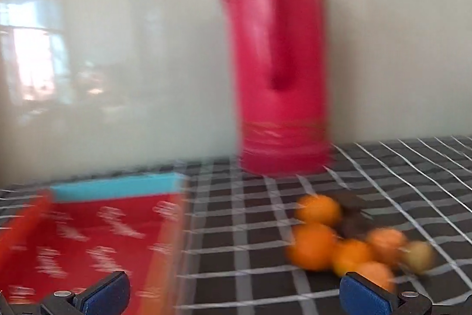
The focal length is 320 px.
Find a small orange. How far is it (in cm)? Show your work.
Pixel: (314, 242)
Endpoints: (305, 269), (317, 223)
Apparent size = sqrt((317 - 305)^2 + (269 - 223)^2) = 48 px
Real size: about 3.8 cm
Distance = focal length * real size / apparent size = 320 * 3.8 / 48 = 25.3 cm
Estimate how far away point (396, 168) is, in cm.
43.2
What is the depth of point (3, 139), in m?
0.54
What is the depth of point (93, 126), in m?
0.55
